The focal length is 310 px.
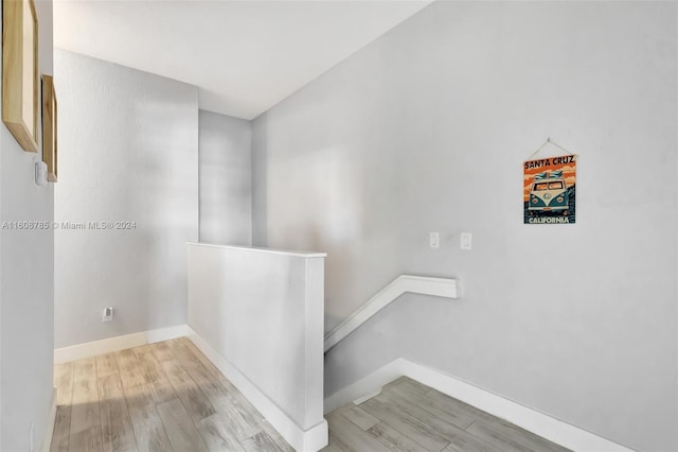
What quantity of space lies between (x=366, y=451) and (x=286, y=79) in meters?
3.50

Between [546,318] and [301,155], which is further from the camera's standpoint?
[301,155]

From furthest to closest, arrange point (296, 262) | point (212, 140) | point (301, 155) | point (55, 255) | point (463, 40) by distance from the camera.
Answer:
1. point (212, 140)
2. point (301, 155)
3. point (55, 255)
4. point (463, 40)
5. point (296, 262)

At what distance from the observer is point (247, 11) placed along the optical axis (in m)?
2.43

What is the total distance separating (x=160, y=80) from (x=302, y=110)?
1.57 m

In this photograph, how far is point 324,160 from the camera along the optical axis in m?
3.35

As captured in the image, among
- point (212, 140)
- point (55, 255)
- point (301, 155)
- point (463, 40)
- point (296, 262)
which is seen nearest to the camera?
point (296, 262)

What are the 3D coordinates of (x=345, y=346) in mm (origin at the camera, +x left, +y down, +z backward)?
(-68, 1190, -3057)

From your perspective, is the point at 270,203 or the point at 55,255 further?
the point at 270,203

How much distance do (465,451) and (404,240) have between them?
1381 mm

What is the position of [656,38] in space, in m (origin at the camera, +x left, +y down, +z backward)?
(-1.44, -0.85, -1.40)

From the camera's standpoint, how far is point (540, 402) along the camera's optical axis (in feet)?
5.74

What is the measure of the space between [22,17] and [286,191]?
312 cm

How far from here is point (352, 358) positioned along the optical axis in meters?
2.98

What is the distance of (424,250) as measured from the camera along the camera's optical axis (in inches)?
91.7

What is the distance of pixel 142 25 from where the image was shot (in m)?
2.58

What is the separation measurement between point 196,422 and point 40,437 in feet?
2.34

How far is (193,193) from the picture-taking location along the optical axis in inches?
142

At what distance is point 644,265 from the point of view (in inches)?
56.4

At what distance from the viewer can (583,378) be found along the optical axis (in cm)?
161

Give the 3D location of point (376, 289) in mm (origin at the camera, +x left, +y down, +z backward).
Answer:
(-334, 559, -2738)

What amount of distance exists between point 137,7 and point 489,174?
2887 mm

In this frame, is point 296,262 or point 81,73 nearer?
point 296,262
